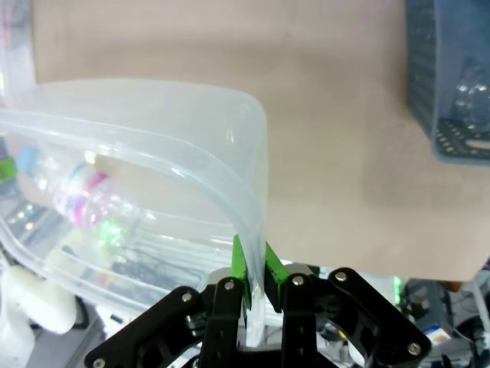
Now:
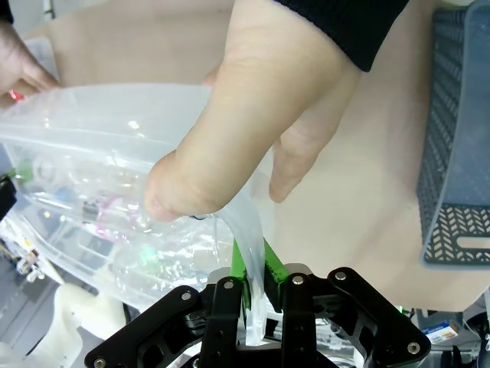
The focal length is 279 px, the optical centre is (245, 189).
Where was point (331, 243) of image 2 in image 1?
[315, 184]
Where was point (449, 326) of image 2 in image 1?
[441, 329]
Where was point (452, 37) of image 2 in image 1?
out of view
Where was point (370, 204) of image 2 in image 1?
[357, 123]
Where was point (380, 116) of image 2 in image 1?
[355, 14]
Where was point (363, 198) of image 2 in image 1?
[348, 116]
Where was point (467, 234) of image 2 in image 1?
[473, 138]
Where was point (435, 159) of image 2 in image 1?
[421, 39]
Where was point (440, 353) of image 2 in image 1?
[429, 364]
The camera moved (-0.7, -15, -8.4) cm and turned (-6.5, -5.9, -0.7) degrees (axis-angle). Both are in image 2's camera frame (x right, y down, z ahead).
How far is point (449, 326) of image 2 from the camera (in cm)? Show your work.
Same point in image 1: (441, 329)
Lens distortion: too large to triangulate
Depth ≈ 119.9 cm
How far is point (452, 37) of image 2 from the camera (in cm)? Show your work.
Same point in image 1: out of view, so can't triangulate
Depth ≈ 17.2 cm
